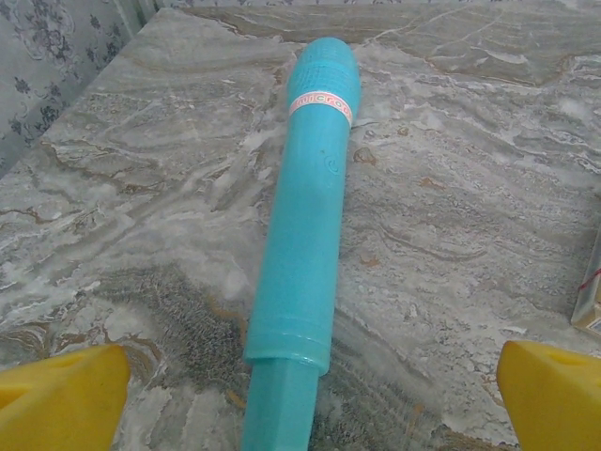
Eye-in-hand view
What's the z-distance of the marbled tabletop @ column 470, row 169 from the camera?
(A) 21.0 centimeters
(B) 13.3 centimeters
A

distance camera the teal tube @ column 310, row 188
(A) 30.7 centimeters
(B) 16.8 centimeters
B

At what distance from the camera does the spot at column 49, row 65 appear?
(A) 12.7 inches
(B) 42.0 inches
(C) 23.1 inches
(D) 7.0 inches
A

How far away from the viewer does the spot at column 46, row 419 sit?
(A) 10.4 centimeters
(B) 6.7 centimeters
B

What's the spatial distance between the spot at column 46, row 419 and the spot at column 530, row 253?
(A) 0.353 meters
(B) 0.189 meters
B

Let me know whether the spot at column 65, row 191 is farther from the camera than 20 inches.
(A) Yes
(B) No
B

